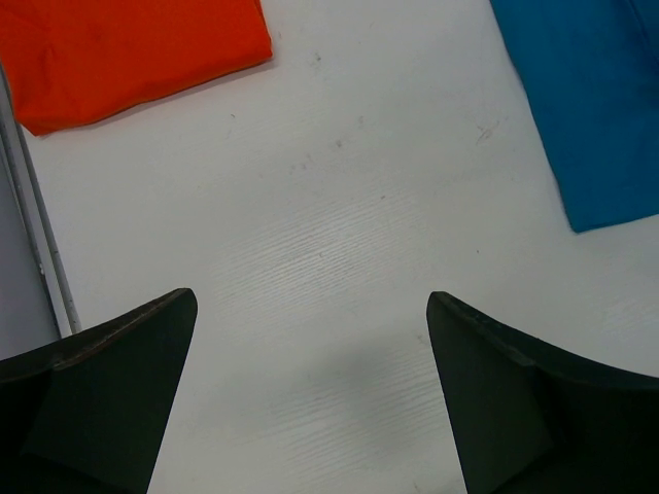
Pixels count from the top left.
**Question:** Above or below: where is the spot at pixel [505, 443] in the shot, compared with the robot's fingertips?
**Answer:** below

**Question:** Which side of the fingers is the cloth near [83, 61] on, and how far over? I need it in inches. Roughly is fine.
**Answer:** left: 9 in

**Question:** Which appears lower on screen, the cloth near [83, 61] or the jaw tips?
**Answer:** the jaw tips

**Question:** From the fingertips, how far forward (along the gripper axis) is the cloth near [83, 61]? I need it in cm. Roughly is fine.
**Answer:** 28 cm

